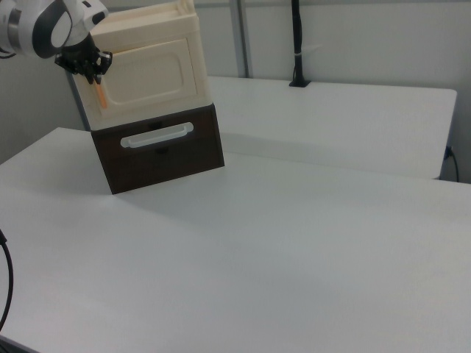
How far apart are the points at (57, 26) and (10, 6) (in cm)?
8.3
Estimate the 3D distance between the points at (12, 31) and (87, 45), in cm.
19.9
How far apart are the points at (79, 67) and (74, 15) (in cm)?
17.6
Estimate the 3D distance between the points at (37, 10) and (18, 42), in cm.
6.6
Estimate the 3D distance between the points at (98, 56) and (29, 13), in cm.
24.4
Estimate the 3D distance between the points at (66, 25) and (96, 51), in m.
0.186
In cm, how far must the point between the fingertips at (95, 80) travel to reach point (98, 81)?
1.9
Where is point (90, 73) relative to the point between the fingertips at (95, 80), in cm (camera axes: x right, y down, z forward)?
-0.6, -1.2, -2.1
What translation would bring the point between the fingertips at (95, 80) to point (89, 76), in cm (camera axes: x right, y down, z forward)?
-0.6, -0.5, -2.7
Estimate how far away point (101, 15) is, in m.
0.943
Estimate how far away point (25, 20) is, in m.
0.777
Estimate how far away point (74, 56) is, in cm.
97.3
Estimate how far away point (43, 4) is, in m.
0.787
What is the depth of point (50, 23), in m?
0.791
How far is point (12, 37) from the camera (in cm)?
78.7
